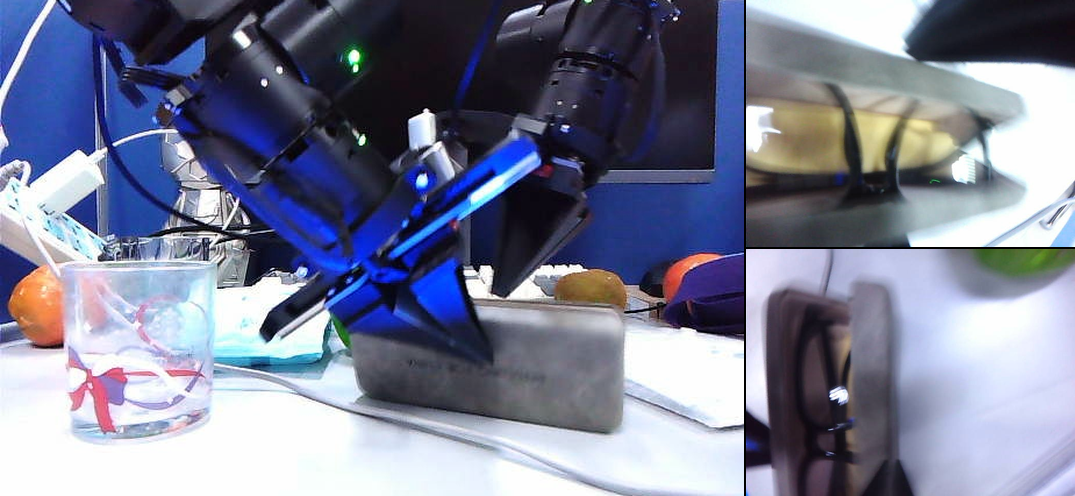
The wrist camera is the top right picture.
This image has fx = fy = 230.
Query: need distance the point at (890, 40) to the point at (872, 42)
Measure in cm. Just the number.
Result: 1.3
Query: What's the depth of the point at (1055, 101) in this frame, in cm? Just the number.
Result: 26.5
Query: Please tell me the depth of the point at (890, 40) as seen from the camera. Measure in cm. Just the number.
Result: 15.2
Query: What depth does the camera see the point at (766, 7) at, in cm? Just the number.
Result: 11.5
